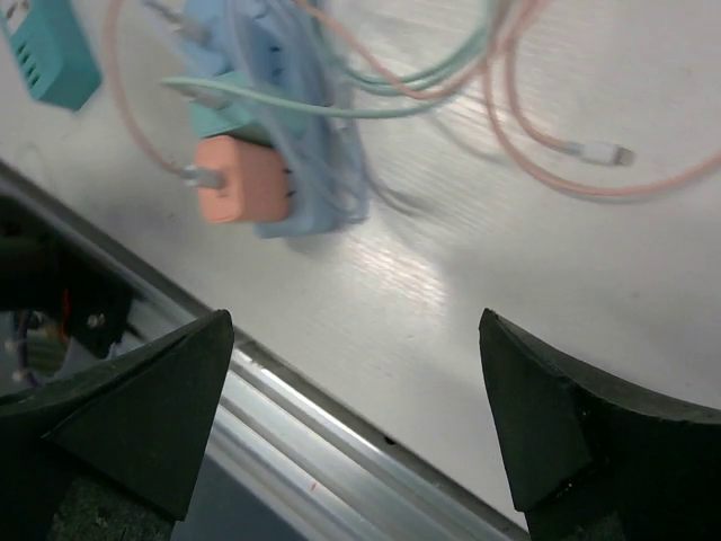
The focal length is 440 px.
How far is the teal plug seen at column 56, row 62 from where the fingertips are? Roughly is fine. approx. 34 centimeters
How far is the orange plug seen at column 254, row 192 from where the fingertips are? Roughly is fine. approx. 11 centimeters
